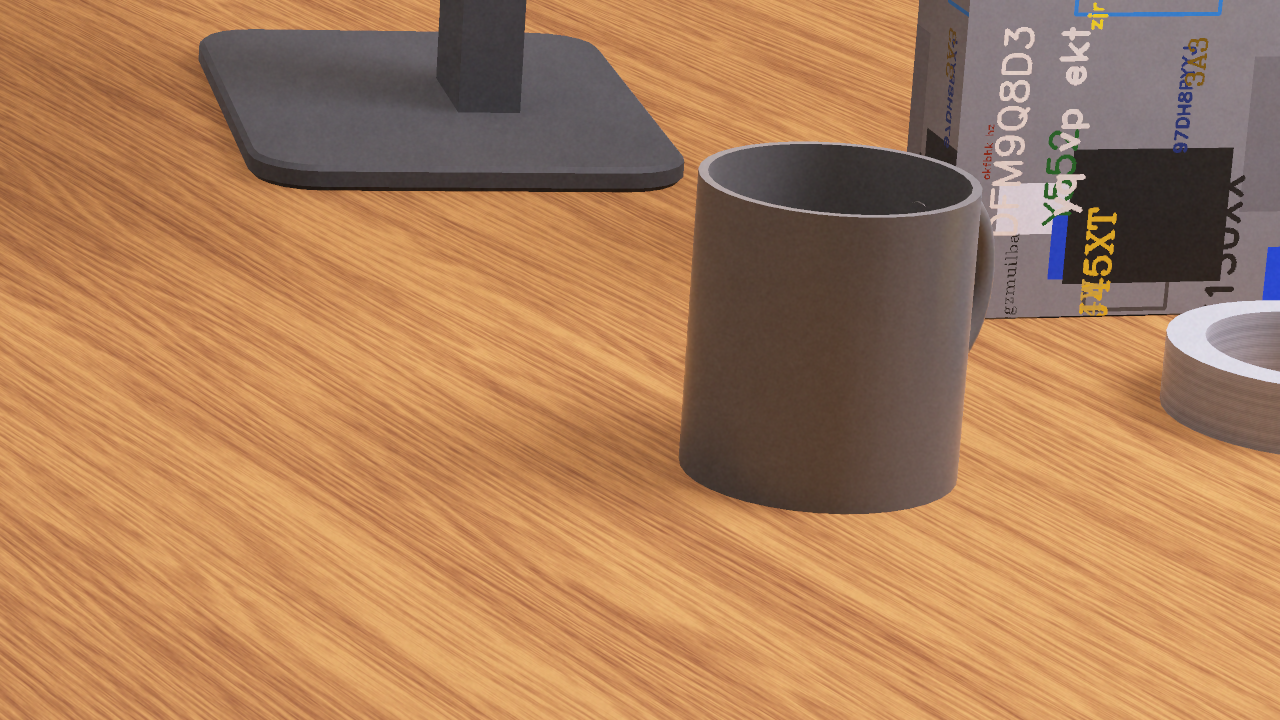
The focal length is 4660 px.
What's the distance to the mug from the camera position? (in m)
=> 1.43 m
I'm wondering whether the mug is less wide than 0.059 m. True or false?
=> False
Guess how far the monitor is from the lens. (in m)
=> 1.86 m
